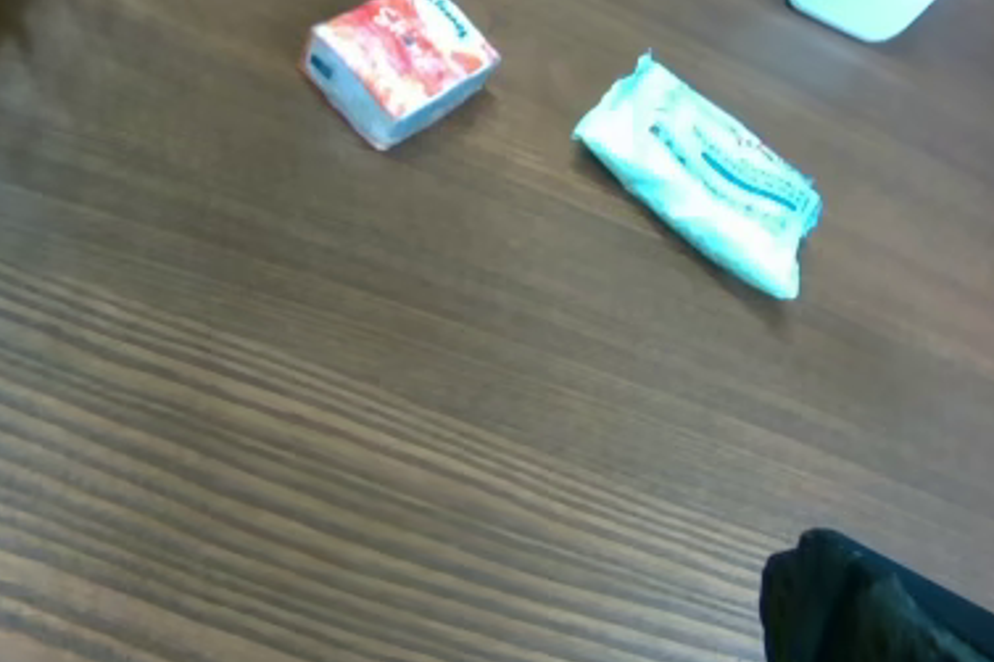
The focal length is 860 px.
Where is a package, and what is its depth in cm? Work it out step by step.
Position in the image: (686, 159)
Edges: (606, 95), (797, 249)
Apparent size = √((797 - 606)² + (249 - 95)²) = 245 px
Actual size ≈ 11.0 cm
Distance from the camera = focal length × actual size / apparent size = 860 × 11.0 / 245 = 38.6 cm
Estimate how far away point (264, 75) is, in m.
0.357
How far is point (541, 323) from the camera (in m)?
0.350
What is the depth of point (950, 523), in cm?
38.2
